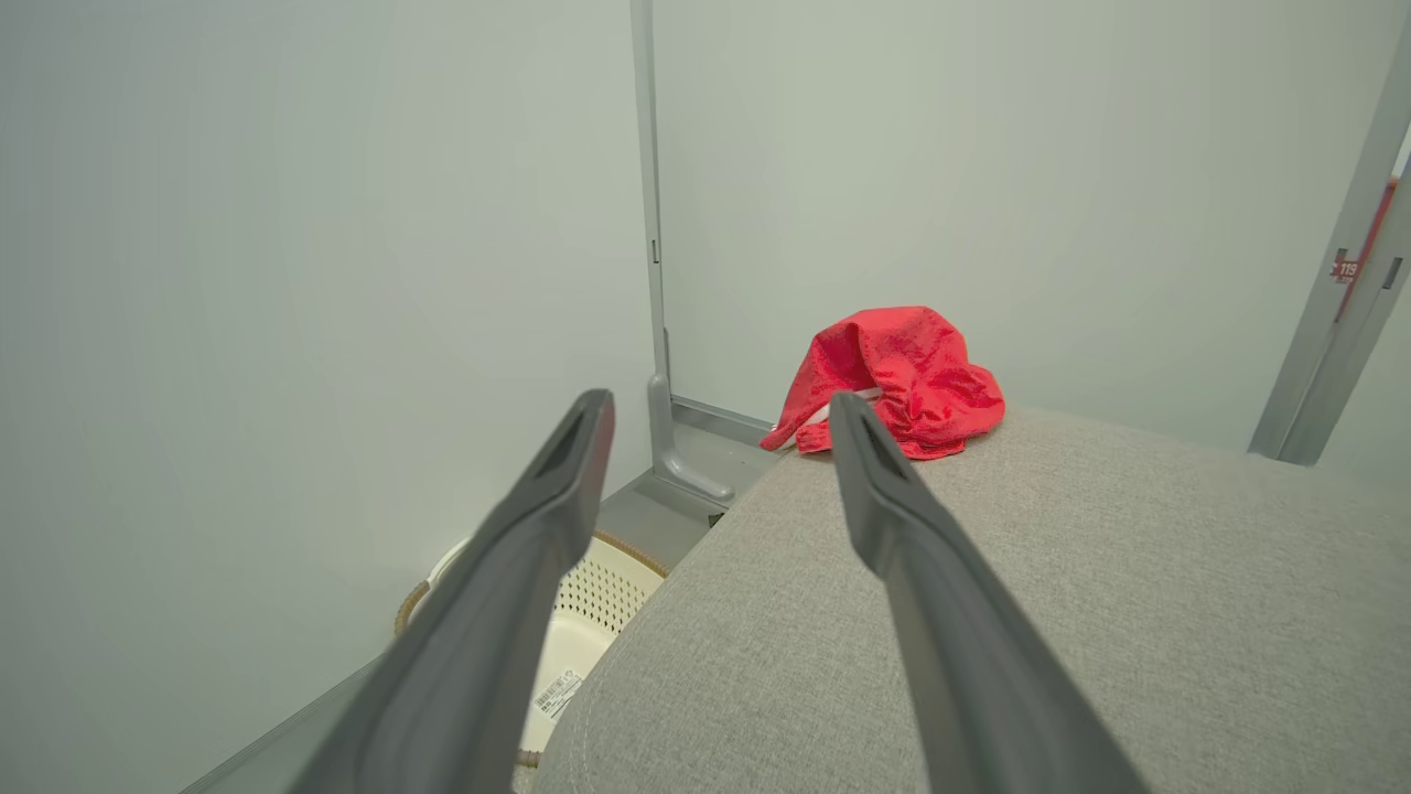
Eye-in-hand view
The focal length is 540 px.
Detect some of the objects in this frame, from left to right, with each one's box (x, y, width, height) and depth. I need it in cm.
white plastic laundry basket: [395, 533, 272, 233]; 71.1 cm
red cloth: [761, 307, 243, 153]; 46.6 cm

